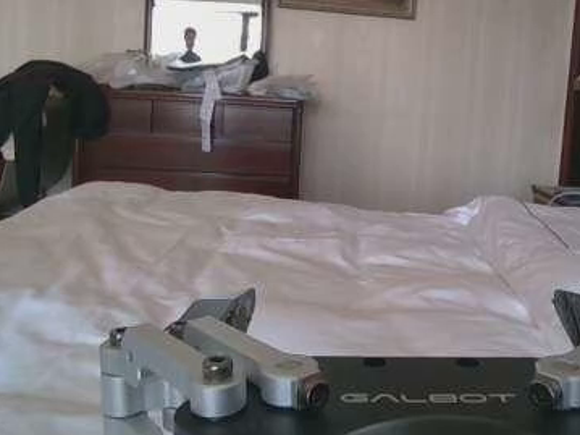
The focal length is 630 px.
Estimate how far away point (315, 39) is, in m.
3.751
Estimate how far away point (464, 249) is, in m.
1.398
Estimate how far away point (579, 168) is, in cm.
379.8
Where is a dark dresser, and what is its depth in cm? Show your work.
Location: (151, 143)
Edge pixels: (103, 136), (298, 149)
Size in the image = sqrt((298 - 103)^2 + (149 - 136)^2) = 195 px
True size ≈ 100.6 cm
Depth = focal length * true size / size in the image = 630 * 100.6 / 195 = 325.0 cm
